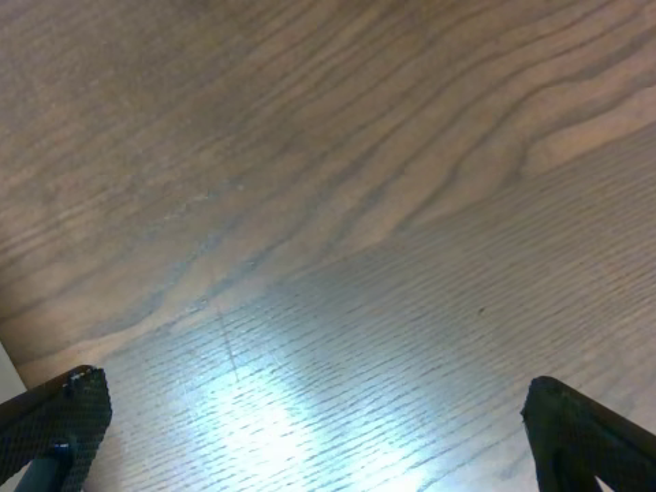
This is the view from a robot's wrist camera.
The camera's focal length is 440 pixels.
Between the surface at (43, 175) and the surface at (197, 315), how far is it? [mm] 117 mm.
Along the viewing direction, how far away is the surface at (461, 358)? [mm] 273 mm.
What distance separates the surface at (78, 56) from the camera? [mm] 231 mm.
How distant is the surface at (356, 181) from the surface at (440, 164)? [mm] 48 mm.
